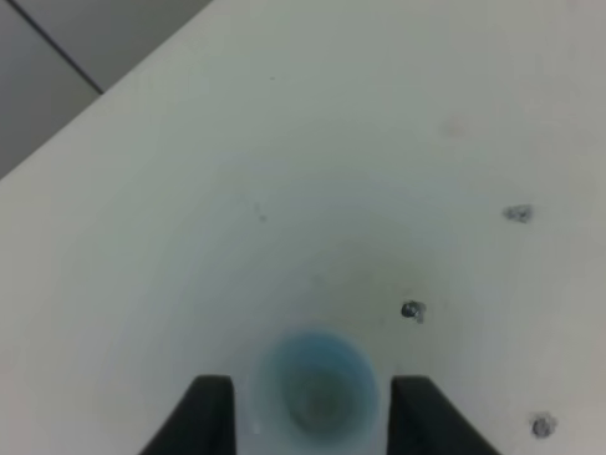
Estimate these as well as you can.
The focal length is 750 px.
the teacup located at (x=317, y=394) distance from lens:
36.3 cm
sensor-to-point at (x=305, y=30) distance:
41.4 cm
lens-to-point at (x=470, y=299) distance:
36.2 cm
